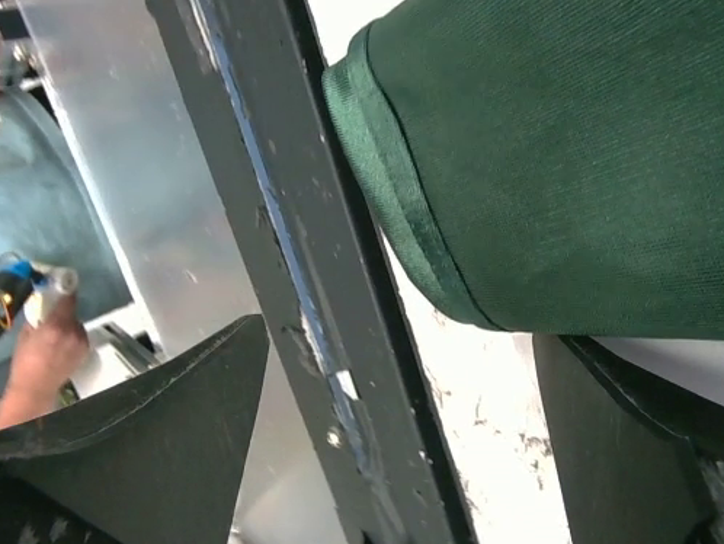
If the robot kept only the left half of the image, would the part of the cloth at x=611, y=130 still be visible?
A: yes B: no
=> B
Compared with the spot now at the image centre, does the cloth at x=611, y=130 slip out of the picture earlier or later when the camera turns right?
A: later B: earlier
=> A
